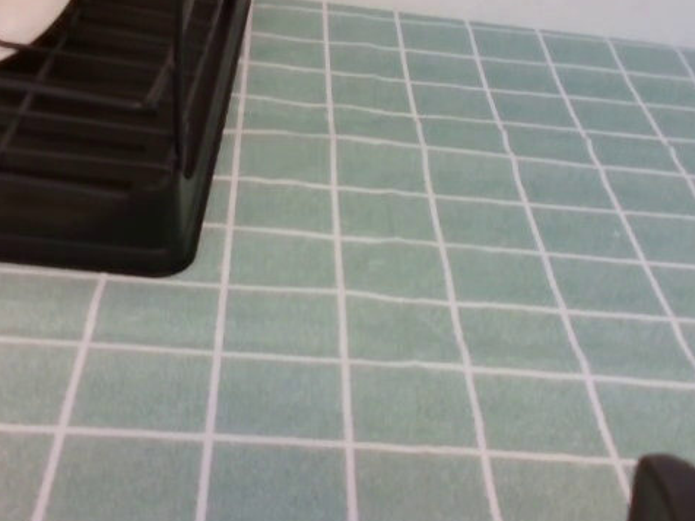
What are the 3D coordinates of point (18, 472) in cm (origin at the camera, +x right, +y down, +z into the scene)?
(-9.8, 6.3, 26.3)

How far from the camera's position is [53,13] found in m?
0.392

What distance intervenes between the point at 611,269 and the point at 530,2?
0.700 ft

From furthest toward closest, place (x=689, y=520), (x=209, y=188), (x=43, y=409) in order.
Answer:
1. (x=209, y=188)
2. (x=43, y=409)
3. (x=689, y=520)

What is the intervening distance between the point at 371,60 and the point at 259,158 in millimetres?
115

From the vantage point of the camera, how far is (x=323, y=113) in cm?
43.4

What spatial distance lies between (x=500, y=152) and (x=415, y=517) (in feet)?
0.701

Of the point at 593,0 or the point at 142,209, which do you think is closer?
the point at 142,209

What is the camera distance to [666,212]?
41.5cm

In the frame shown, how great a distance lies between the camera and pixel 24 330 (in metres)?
0.303

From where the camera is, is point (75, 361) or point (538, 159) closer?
point (75, 361)

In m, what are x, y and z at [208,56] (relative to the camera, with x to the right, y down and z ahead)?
(-0.063, -0.093, 0.402)

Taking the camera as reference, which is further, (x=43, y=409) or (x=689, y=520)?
(x=43, y=409)

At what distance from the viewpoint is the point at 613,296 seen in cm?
36.4

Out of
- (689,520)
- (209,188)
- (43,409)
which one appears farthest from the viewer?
(209,188)

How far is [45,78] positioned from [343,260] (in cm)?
15.7

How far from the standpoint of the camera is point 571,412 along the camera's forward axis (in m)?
0.314

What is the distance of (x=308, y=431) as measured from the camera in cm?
29.0

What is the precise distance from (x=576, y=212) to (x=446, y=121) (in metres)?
0.083

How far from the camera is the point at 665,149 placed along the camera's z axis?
1.495ft

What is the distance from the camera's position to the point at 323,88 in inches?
17.77

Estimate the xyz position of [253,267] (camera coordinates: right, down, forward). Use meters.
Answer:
(-0.037, 0.003, 0.344)

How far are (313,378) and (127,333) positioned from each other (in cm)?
6.7
